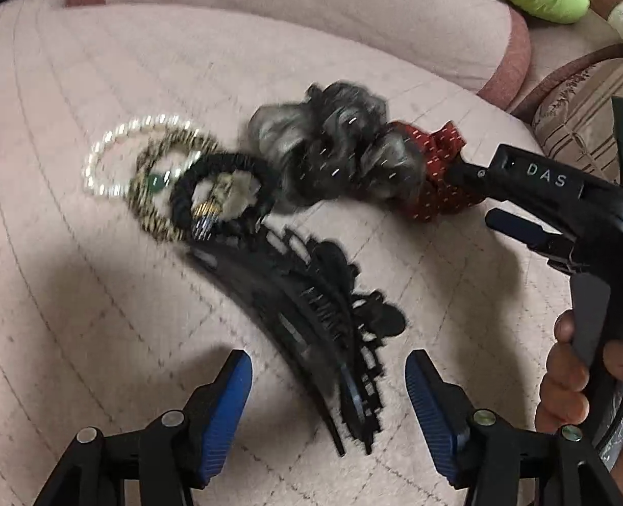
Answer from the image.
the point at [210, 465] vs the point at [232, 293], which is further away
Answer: the point at [232, 293]
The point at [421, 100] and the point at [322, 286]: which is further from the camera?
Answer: the point at [421, 100]
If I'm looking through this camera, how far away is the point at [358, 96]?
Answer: 17.0 cm
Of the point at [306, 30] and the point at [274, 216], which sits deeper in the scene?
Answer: the point at [306, 30]
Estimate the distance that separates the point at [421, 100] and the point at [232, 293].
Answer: 30.1 cm
